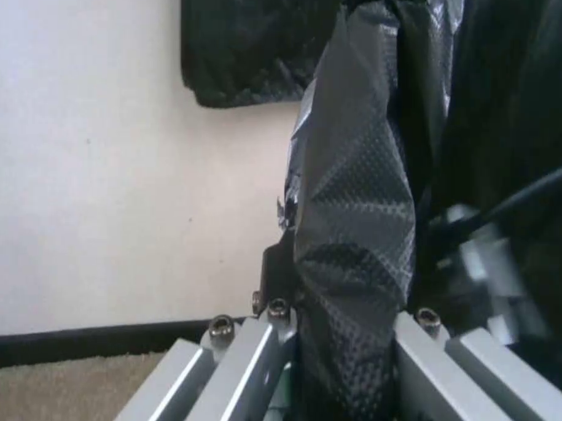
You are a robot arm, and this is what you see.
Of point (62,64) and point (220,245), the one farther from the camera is point (220,245).
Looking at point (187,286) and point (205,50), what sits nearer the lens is point (205,50).
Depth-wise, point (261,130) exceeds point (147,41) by 9.3 cm.
